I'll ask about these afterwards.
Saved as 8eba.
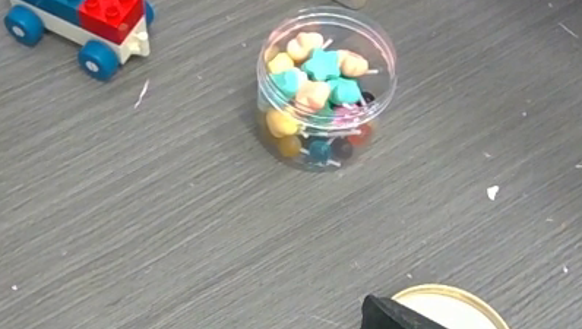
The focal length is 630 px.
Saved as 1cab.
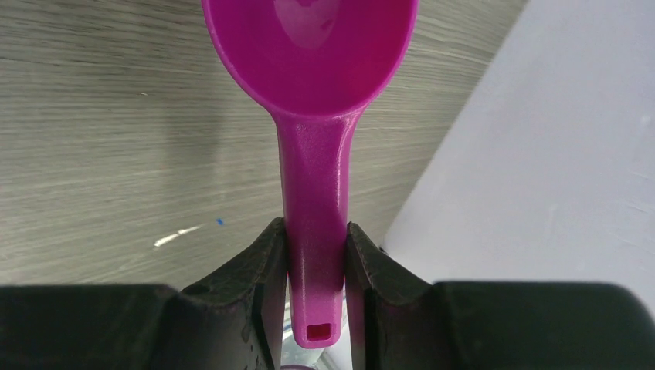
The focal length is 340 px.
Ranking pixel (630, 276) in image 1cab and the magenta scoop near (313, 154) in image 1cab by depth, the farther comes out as pixel (630, 276) in image 1cab.
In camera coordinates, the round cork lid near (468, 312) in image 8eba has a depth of 38.6 cm.
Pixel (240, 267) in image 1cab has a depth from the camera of 9.1 cm.
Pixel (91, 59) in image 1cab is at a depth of 12.3 cm.
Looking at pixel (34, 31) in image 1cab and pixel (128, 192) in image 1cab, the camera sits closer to pixel (34, 31) in image 1cab.
